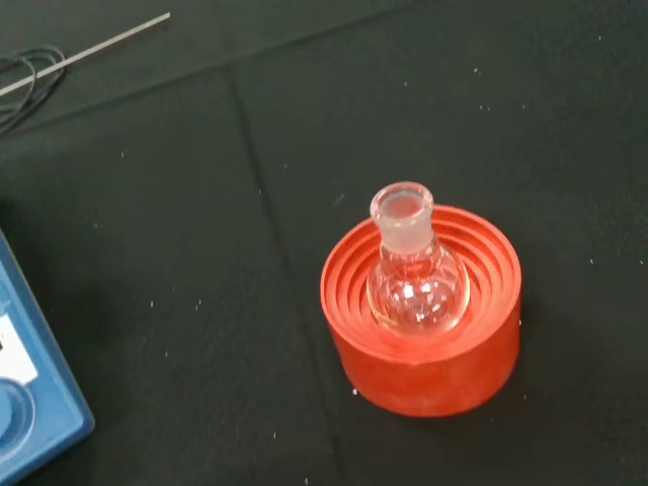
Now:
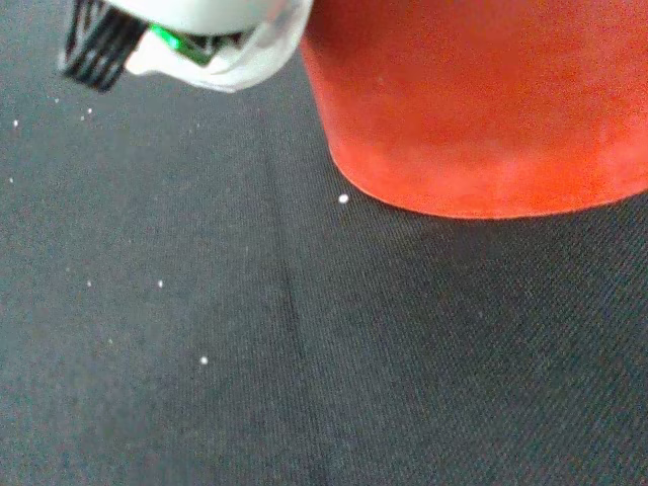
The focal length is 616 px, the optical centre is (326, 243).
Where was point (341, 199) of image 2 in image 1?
[354, 392]
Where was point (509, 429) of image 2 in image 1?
out of view
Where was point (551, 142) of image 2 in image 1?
[441, 395]
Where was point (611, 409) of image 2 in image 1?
out of view
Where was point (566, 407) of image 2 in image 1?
out of view
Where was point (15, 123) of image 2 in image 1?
[151, 305]
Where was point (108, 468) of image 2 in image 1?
out of view
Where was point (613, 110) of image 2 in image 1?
[463, 386]
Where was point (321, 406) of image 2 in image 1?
out of view
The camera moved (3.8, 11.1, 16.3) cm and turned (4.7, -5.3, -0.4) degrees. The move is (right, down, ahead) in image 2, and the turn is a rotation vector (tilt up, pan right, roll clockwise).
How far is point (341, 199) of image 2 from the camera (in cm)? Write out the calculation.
Match in image 1: (354, 392)
Lens distortion: small
With the camera's turn undone = (354, 392) rotated by (-4.7, 5.3, 0.4) degrees = (412, 449)
Disparity in y = 449 - 199 = 250 px
Pixels from centre = 449 - 243 = 206 px
Depth = (focal length * move down - pixels from centre * move ahead) / disparity = (616 * 11.1 - 206 * 16.3) / 250 = (6837.6 - 3357.8) / 250 = 3479.8 / 250 = 13.9 cm
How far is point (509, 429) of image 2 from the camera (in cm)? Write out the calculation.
Match in image 1: out of view, so can't triangulate
Depth: about 9.5 cm
